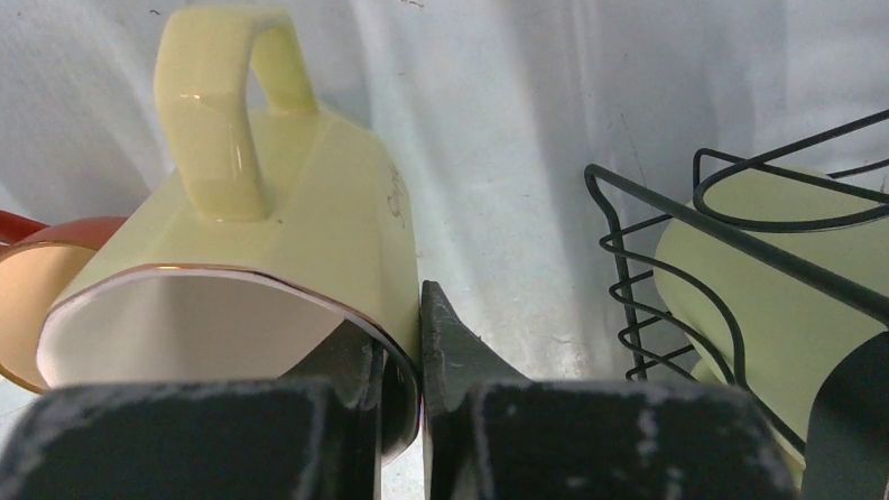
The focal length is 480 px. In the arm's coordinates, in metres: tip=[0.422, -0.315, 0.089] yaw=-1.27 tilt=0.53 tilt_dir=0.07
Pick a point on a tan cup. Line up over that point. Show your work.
Tan cup: pixel (22, 265)
Going straight down, the gripper lands at: (391, 215)
Error right in the image ≈ -0.124 m
Error up in the image ≈ 0.006 m (as if seen from straight overhead; perspective puts the point's pixel below the landing spot)
Image right, in the arm's axes = (cos(yaw), sin(yaw)) = (cos(-1.27), sin(-1.27)) = (0.296, -0.955)
Image up, in the arm's axes = (-sin(yaw), cos(yaw)) = (0.955, 0.296)
Move = error right * image right + error up * image up = -0.124 * (0.296, -0.955) + 0.006 * (0.955, 0.296) = (-0.031, 0.120) m
New position = tip + move = (0.422, -0.315) + (-0.031, 0.120) = (0.391, -0.195) m
Length of the move = sqrt((-0.031)^2 + 0.120^2) = 0.124 m
Lined up before moving (within 0.02 m)? 0.124 >= 0.02, so no
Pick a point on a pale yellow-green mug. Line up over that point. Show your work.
Pale yellow-green mug: pixel (260, 252)
Going straight down, the gripper lands at: (391, 215)
Error right in the image ≈ -0.033 m
Error up in the image ≈ 0.035 m (as if seen from straight overhead; perspective puts the point's pixel below the landing spot)
Image right, in the arm's axes = (cos(yaw), sin(yaw)) = (cos(-1.27), sin(-1.27)) = (0.296, -0.955)
Image up, in the arm's axes = (-sin(yaw), cos(yaw)) = (0.955, 0.296)
Move = error right * image right + error up * image up = -0.033 * (0.296, -0.955) + 0.035 * (0.955, 0.296) = (0.024, 0.042) m
New position = tip + move = (0.422, -0.315) + (0.024, 0.042) = (0.446, -0.273) m
Length of the move = sqrt(0.024^2 + 0.042^2) = 0.048 m
Lined up before moving (within 0.02 m)? 0.048 >= 0.02, so no
